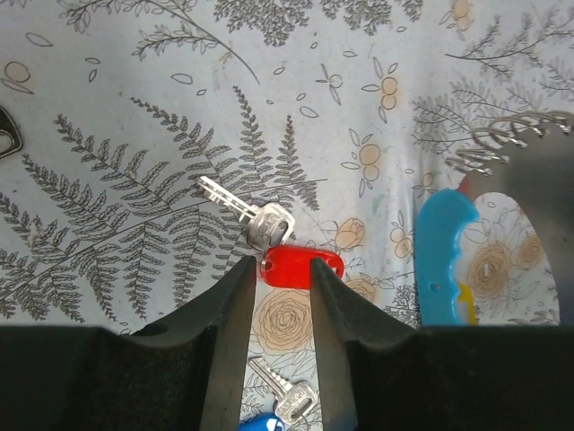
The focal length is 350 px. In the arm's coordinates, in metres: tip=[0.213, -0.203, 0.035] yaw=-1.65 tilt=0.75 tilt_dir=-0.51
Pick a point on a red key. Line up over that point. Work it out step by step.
Red key: at (288, 264)
Where the gripper would land: (262, 248)
Error right in the picture ≈ 0.013 m
Error up in the picture ≈ -0.008 m
Picture right, in the arm's axes = (cos(yaw), sin(yaw)) = (cos(-1.65), sin(-1.65)) = (-0.079, -0.997)
Picture up, in the arm's axes = (-sin(yaw), cos(yaw)) = (0.997, -0.079)
Move = error right · picture right + error up · picture up = 0.013 · (-0.079, -0.997) + (-0.008) · (0.997, -0.079) = (-0.009, -0.012) m
Goal = tip + move = (0.213, -0.203) + (-0.009, -0.012) = (0.204, -0.215) m
Length of the move = √((-0.009)² + (-0.012)²) = 0.015 m
Lined up before the move (within 0.02 m)? 0.015 < 0.02, so yes
